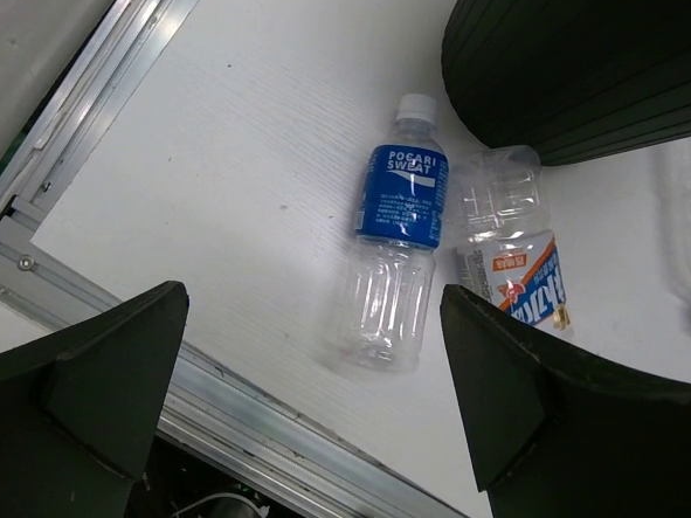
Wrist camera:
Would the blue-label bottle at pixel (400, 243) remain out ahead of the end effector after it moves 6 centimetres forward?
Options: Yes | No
Yes
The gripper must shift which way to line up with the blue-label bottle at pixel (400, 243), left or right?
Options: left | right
right
